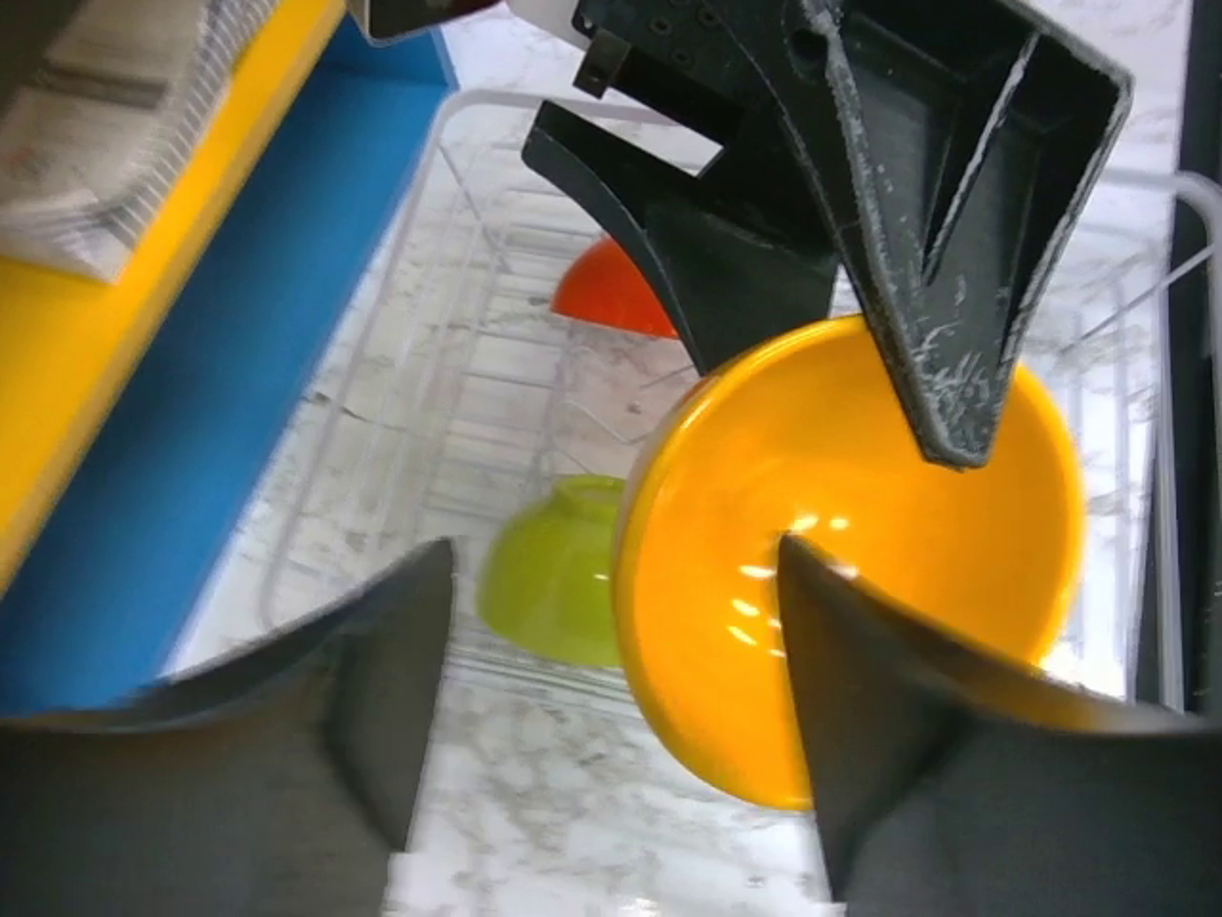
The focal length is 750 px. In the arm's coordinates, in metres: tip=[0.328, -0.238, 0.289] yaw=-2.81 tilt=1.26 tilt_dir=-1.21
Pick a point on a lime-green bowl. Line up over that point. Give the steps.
Lime-green bowl: pixel (545, 574)
Where the gripper would land: (613, 554)
Error right in the picture ≈ -0.047 m
Error up in the picture ≈ 0.035 m, after correcting for the viewing angle (in raw pixels, the point is below the landing spot)
Picture right, in the arm's axes = (cos(yaw), sin(yaw)) = (cos(-2.81), sin(-2.81)) = (-0.946, -0.326)
Picture up, in the arm's axes = (-sin(yaw), cos(yaw)) = (0.326, -0.946)
Move = error right × picture right + error up × picture up = -0.047 × (-0.946, -0.326) + 0.035 × (0.326, -0.946) = (0.056, -0.018) m
Goal = tip + move = (0.328, -0.238) + (0.056, -0.018) = (0.384, -0.256) m
Length of the move = √(0.056² + (-0.018)²) = 0.059 m
Lined up before the move (within 0.02 m)? 0.059 ≥ 0.02, so no
